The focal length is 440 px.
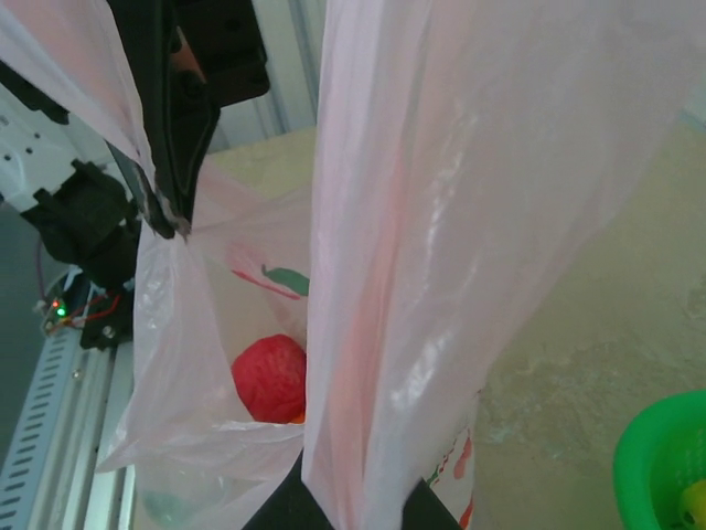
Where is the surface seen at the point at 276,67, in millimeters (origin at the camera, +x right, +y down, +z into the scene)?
(-121, -318, 708)

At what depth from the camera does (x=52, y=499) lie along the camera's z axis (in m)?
0.370

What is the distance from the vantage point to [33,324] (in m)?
0.515

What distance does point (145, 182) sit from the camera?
0.142 m

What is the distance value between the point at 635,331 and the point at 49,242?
0.568m

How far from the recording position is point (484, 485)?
32.6cm

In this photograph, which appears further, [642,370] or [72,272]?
[72,272]

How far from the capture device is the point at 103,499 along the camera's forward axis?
0.363 metres

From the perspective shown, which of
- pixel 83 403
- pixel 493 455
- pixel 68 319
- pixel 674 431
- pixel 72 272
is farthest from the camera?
pixel 72 272

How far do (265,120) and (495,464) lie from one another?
65.0cm

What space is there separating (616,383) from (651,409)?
0.117 meters

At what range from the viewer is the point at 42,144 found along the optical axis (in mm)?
403

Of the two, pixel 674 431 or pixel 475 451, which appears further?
pixel 475 451

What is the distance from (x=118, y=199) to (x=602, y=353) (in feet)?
1.646

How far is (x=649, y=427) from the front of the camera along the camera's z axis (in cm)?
24.7

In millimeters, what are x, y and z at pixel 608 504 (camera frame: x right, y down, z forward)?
(183, 172, 306)

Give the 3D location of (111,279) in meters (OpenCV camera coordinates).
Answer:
(-0.273, 0.020, 0.495)

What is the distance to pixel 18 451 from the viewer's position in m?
0.405

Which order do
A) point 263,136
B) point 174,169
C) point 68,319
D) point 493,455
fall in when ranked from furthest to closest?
point 263,136
point 68,319
point 493,455
point 174,169

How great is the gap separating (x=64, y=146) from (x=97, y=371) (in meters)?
0.231

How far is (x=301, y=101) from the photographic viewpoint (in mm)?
755

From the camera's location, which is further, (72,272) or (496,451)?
(72,272)

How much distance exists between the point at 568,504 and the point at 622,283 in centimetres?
22.2
